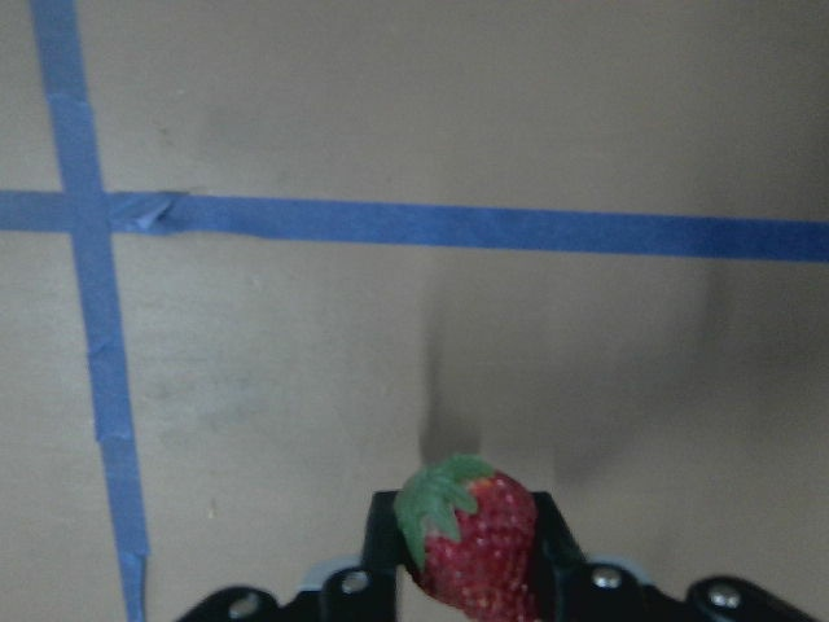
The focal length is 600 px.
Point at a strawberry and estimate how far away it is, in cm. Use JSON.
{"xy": [464, 515], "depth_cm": 12.7}
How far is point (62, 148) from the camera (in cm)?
14.1
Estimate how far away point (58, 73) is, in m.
0.136
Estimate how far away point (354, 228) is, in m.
0.147
